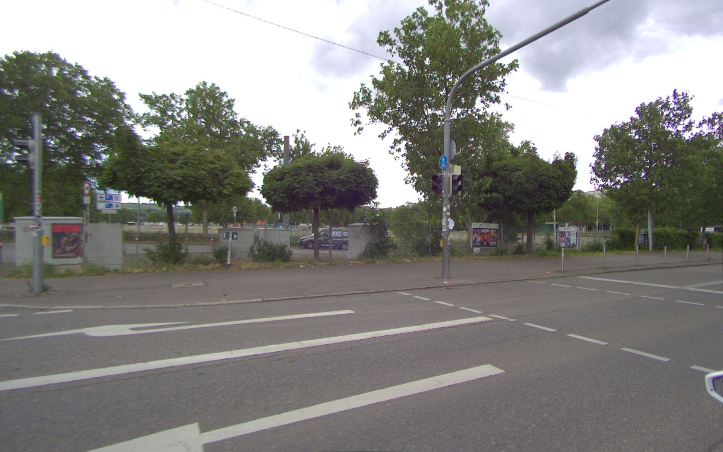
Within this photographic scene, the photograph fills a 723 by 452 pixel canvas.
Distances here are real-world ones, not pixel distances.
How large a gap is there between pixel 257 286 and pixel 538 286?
7.08 metres

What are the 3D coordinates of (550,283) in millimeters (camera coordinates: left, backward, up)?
(-5298, -10547, -1481)

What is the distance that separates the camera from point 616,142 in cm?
2443

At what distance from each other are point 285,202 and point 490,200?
1008cm

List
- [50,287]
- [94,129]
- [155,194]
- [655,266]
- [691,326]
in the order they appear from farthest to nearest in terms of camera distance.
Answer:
1. [94,129]
2. [655,266]
3. [155,194]
4. [50,287]
5. [691,326]

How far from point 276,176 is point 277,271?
394 centimetres

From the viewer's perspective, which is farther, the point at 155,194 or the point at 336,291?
the point at 155,194

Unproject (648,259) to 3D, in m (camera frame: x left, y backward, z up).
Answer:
(-13.94, -18.19, -1.47)

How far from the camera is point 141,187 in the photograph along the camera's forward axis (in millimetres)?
9846

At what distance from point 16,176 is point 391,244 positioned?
3552 cm

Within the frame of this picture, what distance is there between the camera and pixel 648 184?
84.0 feet

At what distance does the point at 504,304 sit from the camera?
729 centimetres

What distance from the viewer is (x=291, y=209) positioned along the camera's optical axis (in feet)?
47.5

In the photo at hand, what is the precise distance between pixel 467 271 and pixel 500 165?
8.48m

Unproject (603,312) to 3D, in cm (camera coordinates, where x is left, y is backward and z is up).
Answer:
(-434, -673, -146)

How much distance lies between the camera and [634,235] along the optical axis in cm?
2582

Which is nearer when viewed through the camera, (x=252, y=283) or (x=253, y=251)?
(x=252, y=283)

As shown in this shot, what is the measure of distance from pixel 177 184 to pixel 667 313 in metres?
11.3

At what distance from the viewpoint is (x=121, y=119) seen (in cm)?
1011

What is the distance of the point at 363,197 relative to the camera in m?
13.7

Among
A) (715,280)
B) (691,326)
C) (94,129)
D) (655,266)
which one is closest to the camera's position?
(691,326)

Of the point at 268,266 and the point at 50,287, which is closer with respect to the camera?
the point at 50,287

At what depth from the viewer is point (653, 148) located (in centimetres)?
2356
